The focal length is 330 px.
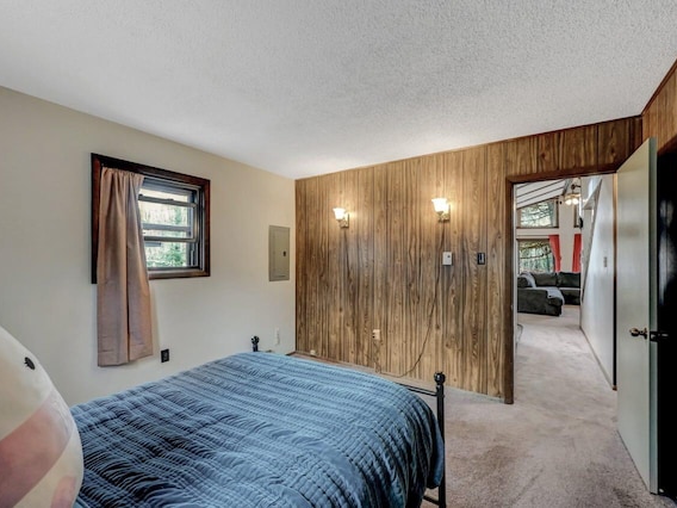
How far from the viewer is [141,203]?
296 cm

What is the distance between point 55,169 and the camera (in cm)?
237

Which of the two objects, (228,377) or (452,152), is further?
(452,152)

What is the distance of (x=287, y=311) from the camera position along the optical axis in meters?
4.44

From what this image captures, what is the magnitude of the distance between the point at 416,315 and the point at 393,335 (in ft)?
1.23

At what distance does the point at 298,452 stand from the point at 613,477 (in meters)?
2.17

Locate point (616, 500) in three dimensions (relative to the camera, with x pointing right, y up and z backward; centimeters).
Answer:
(157, -139, -187)

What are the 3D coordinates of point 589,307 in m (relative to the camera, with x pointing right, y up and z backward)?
(3.99, -0.84, -5.28)

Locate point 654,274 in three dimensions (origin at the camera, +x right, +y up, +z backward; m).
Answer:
(1.84, -0.12, -1.93)

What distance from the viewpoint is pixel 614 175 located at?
3495 millimetres

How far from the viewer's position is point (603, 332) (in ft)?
13.1

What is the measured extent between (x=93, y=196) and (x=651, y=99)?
13.5 ft

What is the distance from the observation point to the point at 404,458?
1375mm

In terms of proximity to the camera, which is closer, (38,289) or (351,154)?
(38,289)

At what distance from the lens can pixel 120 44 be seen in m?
1.72

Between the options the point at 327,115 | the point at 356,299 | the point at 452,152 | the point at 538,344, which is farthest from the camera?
the point at 538,344

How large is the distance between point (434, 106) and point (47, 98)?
9.03ft

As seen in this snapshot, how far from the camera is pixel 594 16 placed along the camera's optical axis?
154cm

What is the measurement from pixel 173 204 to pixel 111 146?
70cm

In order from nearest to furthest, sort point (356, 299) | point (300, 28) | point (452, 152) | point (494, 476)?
point (300, 28), point (494, 476), point (452, 152), point (356, 299)

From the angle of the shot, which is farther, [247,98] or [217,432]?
[247,98]

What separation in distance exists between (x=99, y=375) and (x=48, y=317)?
0.59m

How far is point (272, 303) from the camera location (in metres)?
4.19
